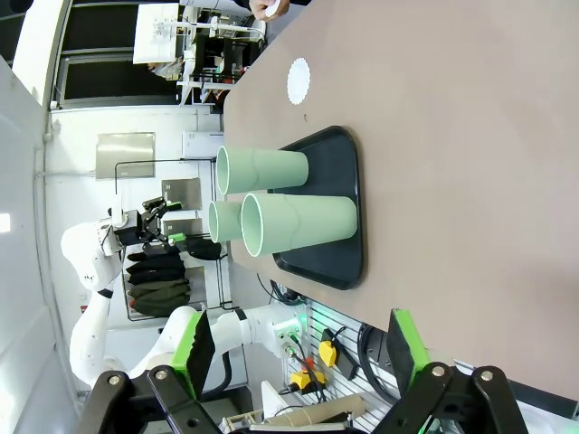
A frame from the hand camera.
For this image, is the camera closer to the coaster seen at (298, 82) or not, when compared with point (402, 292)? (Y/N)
N
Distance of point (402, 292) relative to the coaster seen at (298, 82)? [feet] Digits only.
1.5
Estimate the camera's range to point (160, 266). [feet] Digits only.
12.1
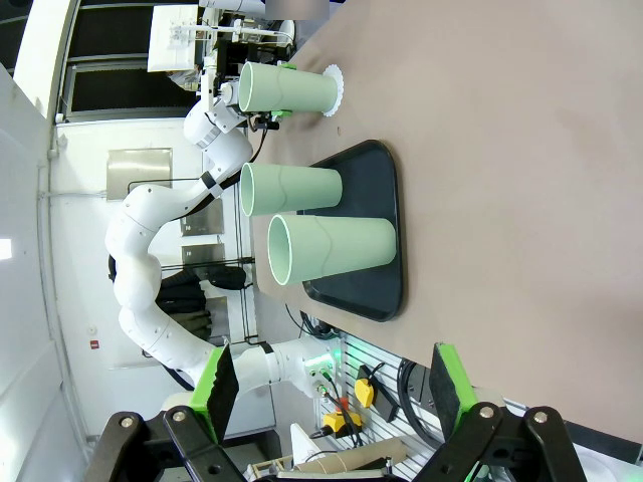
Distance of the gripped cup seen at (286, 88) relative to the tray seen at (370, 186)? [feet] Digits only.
0.7
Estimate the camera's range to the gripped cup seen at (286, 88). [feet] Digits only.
1.8
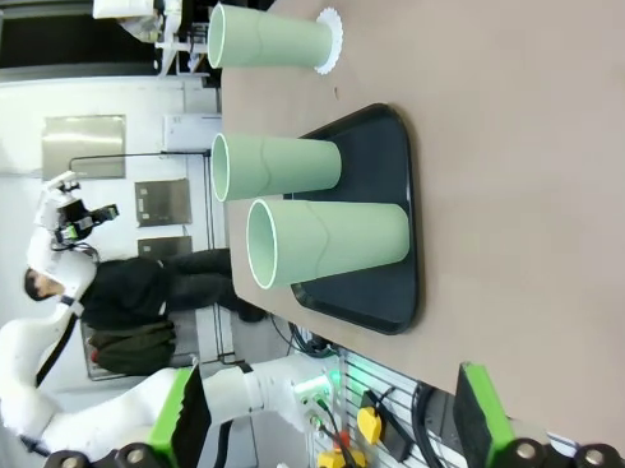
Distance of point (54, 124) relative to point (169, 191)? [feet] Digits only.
4.2
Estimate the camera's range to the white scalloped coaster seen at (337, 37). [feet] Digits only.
1.9
